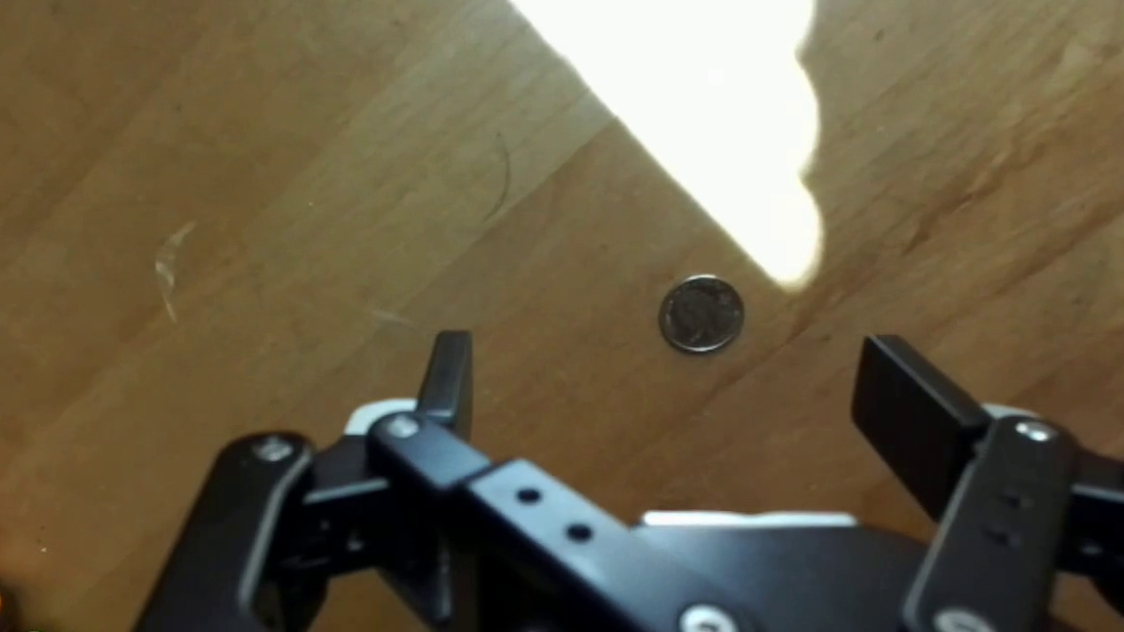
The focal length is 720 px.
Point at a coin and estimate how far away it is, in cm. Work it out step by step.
Position in the image: (700, 314)
Endpoints: (659, 314), (744, 314)
Size in pixels = 744 − 659 = 85 px
Actual size ≈ 2.5 cm
Depth = focal length × actual size ÷ size in pixels = 720 × 2.5 ÷ 85 = 21.2 cm
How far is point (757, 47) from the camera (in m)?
0.185
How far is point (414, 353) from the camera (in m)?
0.219
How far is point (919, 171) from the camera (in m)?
0.193
